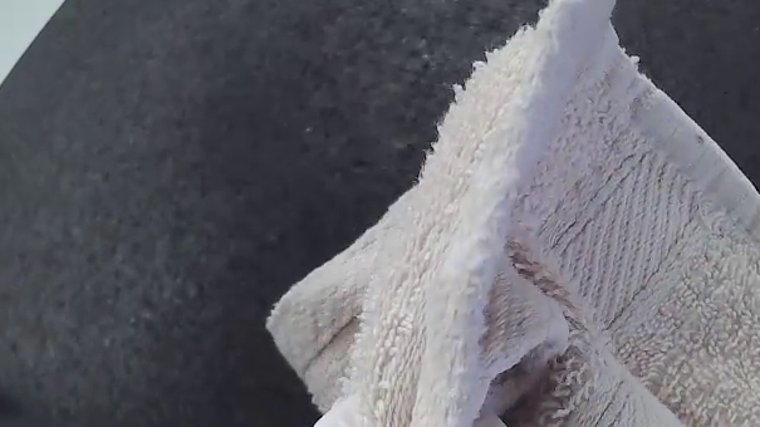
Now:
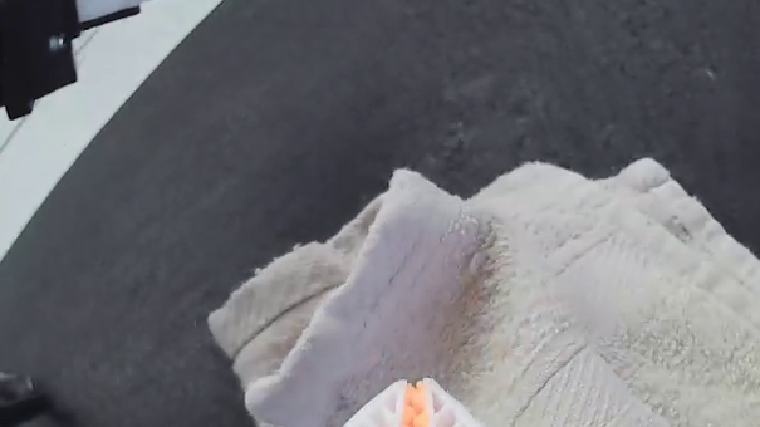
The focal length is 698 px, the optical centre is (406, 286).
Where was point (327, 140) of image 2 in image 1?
[265, 64]
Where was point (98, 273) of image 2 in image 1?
[20, 230]
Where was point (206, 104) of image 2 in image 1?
[128, 31]
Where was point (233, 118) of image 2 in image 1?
[157, 44]
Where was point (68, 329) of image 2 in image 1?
out of view
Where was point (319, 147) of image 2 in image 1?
[257, 73]
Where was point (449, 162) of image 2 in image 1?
[413, 88]
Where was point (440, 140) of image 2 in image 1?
[401, 61]
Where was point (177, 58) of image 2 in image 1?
out of view
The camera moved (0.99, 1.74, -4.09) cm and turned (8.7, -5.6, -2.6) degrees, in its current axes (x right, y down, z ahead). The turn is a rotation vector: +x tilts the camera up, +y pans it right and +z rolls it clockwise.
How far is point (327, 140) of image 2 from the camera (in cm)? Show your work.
Same point in image 1: (265, 64)
Lens distortion: too large to triangulate
Estimated depth ≈ 30.4 cm
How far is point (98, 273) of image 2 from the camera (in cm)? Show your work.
Same point in image 1: (20, 230)
Lens distortion: too large to triangulate
Estimated depth ≈ 35.5 cm
